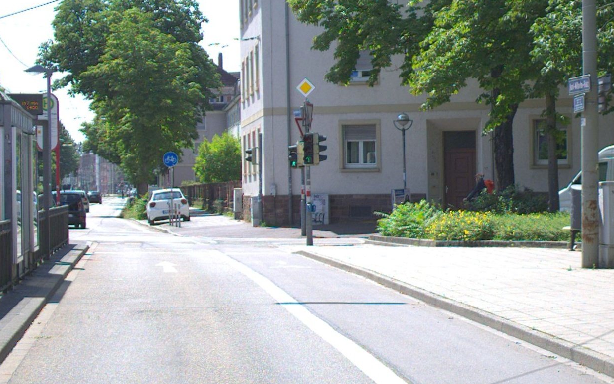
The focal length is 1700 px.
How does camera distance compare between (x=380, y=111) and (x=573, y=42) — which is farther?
(x=380, y=111)

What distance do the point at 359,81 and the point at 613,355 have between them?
148ft

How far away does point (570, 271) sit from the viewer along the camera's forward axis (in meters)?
25.8

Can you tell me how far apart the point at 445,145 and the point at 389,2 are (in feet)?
28.5

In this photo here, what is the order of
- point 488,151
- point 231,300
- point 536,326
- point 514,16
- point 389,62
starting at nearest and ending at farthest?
point 536,326 → point 231,300 → point 514,16 → point 389,62 → point 488,151

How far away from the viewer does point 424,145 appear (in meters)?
58.5

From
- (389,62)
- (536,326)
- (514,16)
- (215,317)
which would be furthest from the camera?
(389,62)

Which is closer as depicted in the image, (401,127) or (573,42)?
(573,42)

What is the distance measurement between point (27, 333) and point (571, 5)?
873 inches

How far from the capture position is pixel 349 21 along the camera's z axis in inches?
2061

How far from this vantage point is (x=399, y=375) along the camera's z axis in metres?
13.9

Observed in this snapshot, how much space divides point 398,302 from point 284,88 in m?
38.1

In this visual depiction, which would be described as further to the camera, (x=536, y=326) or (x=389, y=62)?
(x=389, y=62)

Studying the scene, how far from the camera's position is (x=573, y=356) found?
15649mm

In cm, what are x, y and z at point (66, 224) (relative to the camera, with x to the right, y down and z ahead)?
(-462, 62, 3285)

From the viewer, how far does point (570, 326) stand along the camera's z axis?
17.2m

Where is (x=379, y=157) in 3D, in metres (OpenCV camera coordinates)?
(2.54, -1.21, 59.34)

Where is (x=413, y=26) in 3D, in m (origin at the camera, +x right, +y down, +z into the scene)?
(3.21, -4.95, 51.06)

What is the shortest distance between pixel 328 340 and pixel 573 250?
1503 cm

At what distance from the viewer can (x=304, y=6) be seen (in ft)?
196

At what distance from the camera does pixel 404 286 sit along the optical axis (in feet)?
84.7

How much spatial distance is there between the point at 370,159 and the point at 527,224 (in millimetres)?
24496

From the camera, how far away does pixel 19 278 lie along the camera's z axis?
21749mm
